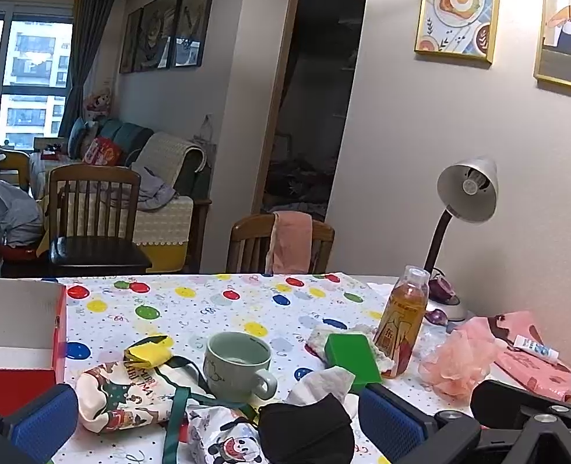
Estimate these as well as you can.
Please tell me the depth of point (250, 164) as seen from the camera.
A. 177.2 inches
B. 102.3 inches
B
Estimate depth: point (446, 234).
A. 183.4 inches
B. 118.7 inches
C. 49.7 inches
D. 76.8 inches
C
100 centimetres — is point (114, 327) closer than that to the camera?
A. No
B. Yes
B
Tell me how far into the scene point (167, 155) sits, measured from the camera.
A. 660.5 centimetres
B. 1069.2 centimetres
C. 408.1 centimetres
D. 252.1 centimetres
D
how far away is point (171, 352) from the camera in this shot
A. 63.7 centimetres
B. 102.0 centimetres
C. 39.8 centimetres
A
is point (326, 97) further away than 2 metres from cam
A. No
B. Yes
B
